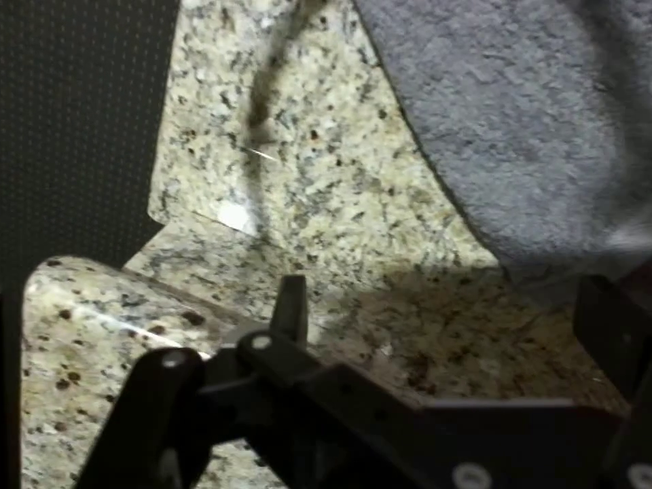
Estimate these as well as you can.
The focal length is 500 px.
Measure the straight-line distance from the speckled counter at (335, 176) to the surface at (331, 95). Measure in meters. Leave out the unit.
=> 0.048
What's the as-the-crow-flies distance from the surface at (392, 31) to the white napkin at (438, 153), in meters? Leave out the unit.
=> Not in frame
the depth at the surface at (304, 443), in meters? Leave out the unit.
=> 0.097
